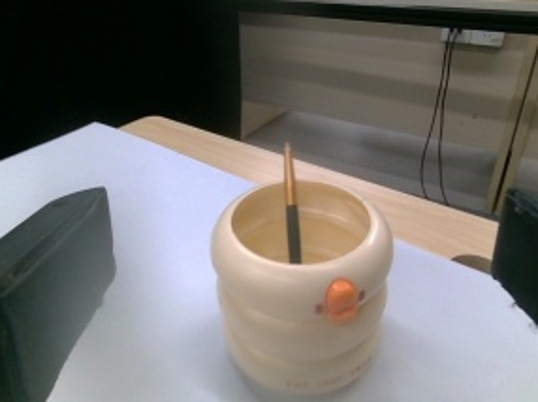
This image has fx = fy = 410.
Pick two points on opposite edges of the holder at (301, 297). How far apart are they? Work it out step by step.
Real size ≈ 9.6 cm
Edges: (215, 267), (386, 293)
Size in the image = √((386 - 215)² + (293 - 267)²) = 173 px
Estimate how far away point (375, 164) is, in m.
1.820
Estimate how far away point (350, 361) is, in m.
0.229
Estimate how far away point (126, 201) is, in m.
0.431
